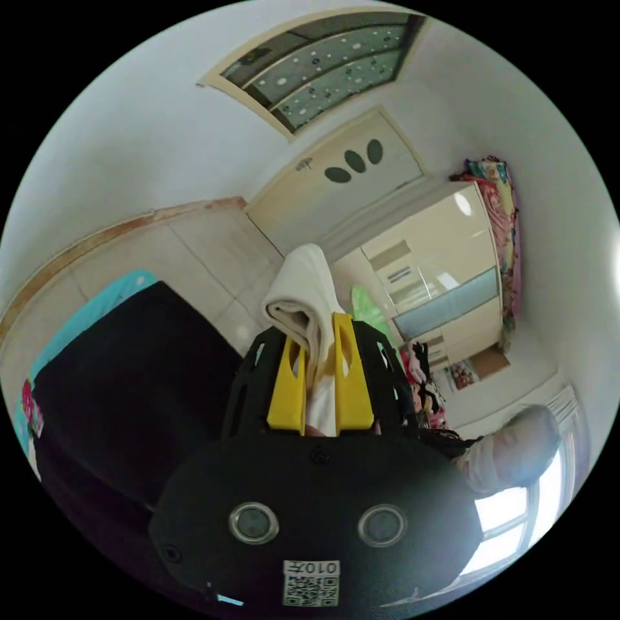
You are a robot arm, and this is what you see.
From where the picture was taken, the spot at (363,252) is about 1.67m away.
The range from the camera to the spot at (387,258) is 1.68m.
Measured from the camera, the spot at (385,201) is 1.77m away.
